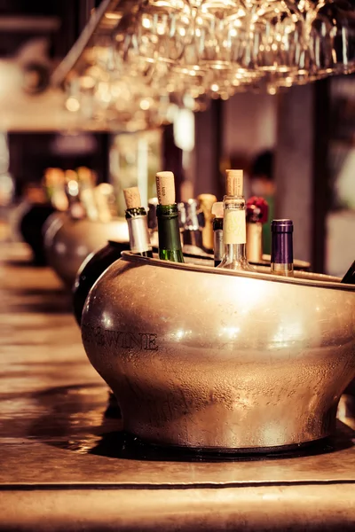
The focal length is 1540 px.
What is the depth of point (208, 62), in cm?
280.4
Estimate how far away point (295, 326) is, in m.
1.991
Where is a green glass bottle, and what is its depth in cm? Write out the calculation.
Position in the image: (168, 219)
Endpoints: (163, 172), (173, 262)
Apparent size = √((173 - 163)² + (262 - 172)²) = 91 px
Physical size ≈ 12.4 cm
Depth = focal length · physical size / apparent size = 1540 · 12.4 / 91 = 209.8 cm
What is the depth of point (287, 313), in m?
1.996
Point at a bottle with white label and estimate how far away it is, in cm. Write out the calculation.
Position in the image: (234, 224)
Endpoints: (233, 170), (236, 269)
Apparent size = √((236 - 233)² + (269 - 170)²) = 99 px
Physical size ≈ 13.4 cm
Depth = focal length · physical size / apparent size = 1540 · 13.4 / 99 = 208.4 cm
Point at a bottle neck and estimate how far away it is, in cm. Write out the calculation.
Position in the image: (234, 226)
Endpoints: (233, 196), (235, 254)
Apparent size = √((235 - 233)² + (254 - 196)²) = 58 px
Physical size ≈ 7.7 cm
Depth = focal length · physical size / apparent size = 1540 · 7.7 / 58 = 204.4 cm
